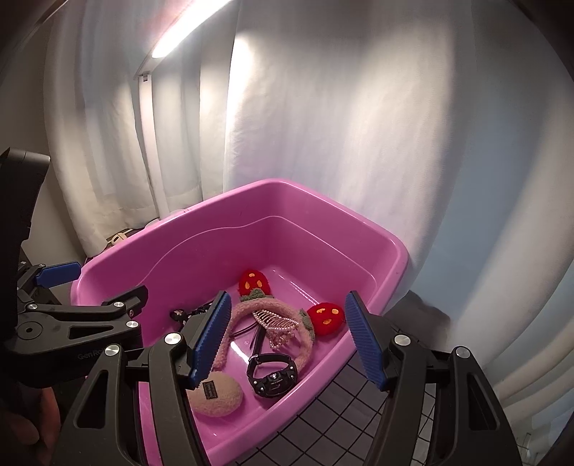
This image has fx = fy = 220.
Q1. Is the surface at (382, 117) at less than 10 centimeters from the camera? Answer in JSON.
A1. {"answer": false}

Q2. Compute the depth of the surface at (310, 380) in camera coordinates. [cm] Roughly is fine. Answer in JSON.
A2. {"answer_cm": 13}

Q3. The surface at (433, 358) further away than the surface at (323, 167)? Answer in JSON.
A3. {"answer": false}

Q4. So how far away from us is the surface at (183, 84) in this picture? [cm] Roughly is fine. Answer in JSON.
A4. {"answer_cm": 36}

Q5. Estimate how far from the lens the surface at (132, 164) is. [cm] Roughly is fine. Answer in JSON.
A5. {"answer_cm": 38}

